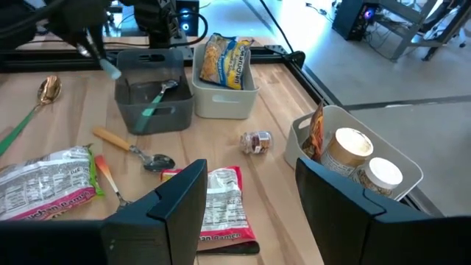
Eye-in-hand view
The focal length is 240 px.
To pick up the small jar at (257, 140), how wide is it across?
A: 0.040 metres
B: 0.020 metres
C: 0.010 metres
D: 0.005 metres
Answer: A
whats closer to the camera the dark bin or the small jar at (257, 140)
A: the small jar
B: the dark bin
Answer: A
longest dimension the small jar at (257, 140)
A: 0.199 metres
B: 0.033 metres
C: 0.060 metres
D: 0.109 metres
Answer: C
